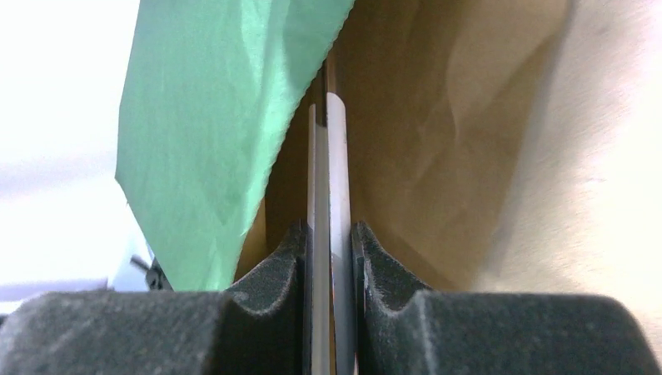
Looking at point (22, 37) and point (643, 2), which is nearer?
point (643, 2)

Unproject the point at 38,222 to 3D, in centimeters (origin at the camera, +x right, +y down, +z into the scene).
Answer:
(-46.6, 5.7, 57.2)

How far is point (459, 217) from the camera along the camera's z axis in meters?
0.185

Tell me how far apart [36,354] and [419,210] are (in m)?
0.187

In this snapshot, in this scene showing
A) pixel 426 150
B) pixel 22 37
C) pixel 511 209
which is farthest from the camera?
pixel 22 37

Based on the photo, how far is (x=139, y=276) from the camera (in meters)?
0.547

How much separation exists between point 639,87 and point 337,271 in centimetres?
13.4

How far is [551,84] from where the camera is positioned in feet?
0.514

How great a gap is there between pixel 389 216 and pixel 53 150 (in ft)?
1.762

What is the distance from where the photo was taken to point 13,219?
1.803ft

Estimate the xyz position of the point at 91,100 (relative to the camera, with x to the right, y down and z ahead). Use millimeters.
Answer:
(-340, -123, 510)

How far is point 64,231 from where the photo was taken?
23.78 inches

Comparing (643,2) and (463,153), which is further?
(463,153)

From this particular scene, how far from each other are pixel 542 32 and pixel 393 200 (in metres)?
0.112

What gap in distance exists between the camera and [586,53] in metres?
0.148

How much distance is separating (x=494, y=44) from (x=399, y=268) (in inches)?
5.53

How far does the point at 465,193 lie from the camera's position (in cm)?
18.3

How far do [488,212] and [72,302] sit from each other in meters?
0.172

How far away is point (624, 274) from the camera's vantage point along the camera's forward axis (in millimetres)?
134

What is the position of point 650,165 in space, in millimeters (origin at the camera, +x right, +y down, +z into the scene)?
(119, -8, 130)

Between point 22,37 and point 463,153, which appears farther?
point 22,37

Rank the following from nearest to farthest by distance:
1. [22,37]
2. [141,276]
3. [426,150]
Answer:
[426,150]
[22,37]
[141,276]

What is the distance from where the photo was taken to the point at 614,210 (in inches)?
5.41
